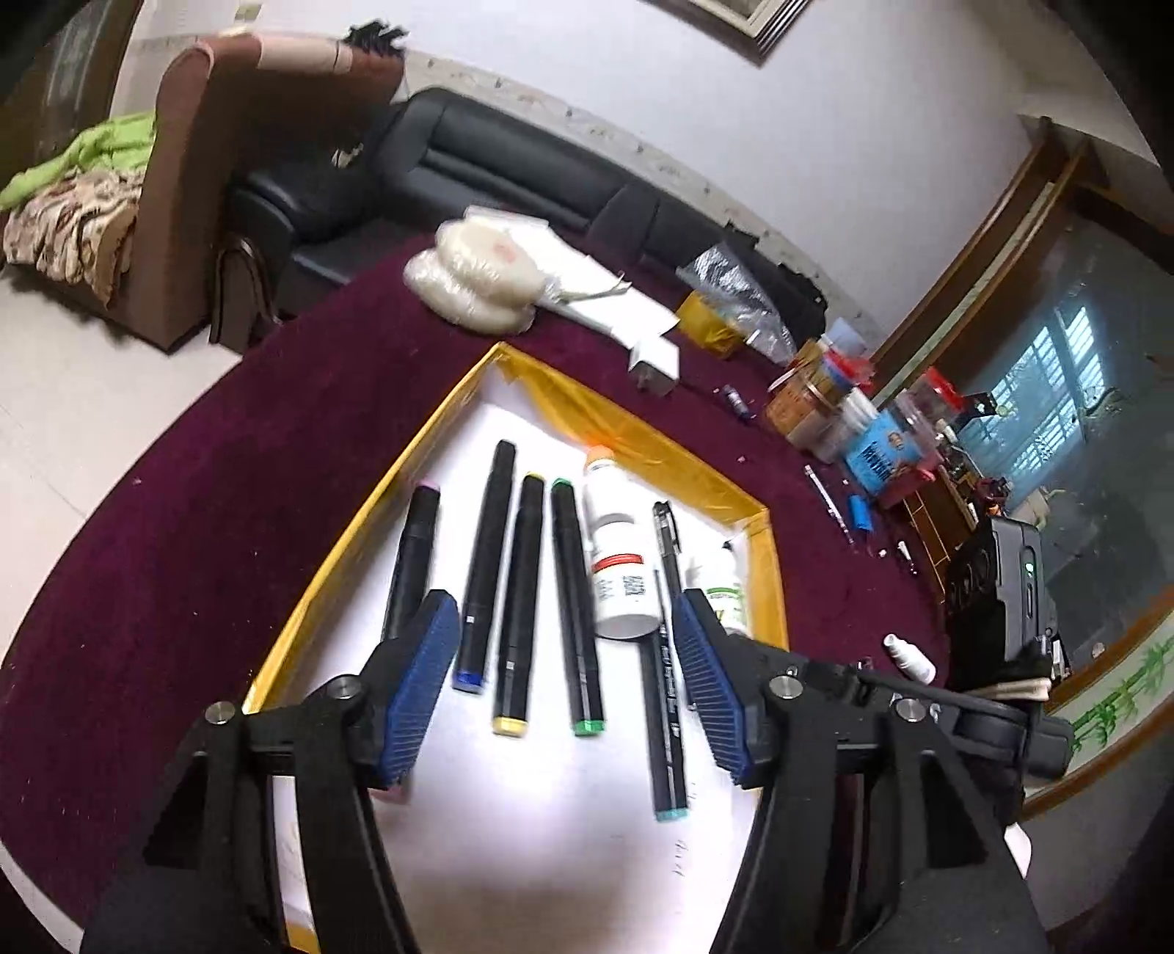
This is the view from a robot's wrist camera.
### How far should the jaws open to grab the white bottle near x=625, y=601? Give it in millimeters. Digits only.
27

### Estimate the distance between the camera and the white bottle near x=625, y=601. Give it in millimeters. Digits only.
206

